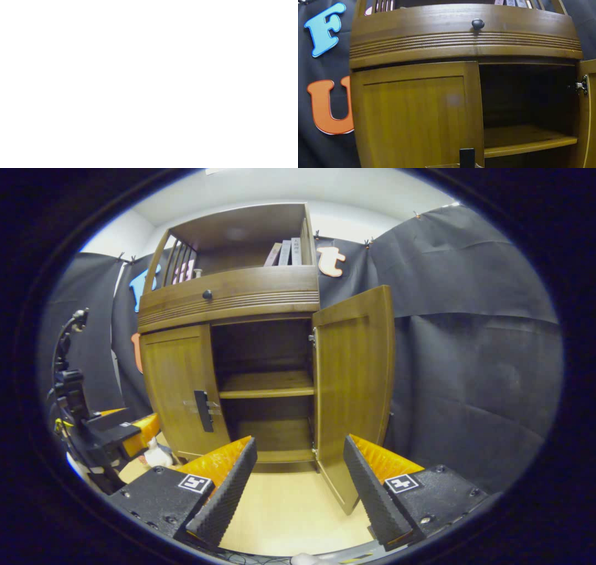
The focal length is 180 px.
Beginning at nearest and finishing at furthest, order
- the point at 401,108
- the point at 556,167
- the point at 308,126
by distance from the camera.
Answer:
the point at 401,108
the point at 556,167
the point at 308,126

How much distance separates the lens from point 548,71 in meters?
0.465

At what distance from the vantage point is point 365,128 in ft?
1.055

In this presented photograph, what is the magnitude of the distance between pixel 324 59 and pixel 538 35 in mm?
872

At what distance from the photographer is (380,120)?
325mm

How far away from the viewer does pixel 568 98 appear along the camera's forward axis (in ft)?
1.273

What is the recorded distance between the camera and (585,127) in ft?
1.024

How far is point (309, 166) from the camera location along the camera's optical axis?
0.602 meters

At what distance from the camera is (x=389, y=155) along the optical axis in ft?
1.047

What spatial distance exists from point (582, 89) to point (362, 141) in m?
0.507

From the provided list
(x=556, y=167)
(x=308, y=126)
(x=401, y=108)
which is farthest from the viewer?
(x=308, y=126)

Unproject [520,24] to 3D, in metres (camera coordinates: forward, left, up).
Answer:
(0.356, -0.159, 0.157)

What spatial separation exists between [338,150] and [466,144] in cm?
66.2

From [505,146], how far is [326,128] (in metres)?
0.757

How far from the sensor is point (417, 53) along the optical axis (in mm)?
338

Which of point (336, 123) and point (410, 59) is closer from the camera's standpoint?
point (410, 59)

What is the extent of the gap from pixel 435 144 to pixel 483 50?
22.8 centimetres

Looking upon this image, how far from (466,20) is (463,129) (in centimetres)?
25.2

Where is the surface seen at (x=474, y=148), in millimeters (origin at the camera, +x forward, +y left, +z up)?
(323, -55, -140)

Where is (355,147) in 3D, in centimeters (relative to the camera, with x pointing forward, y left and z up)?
(66.8, 41.1, -30.0)

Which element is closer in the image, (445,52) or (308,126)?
(445,52)

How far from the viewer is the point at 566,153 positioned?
37.2cm

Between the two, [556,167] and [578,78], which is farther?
[556,167]
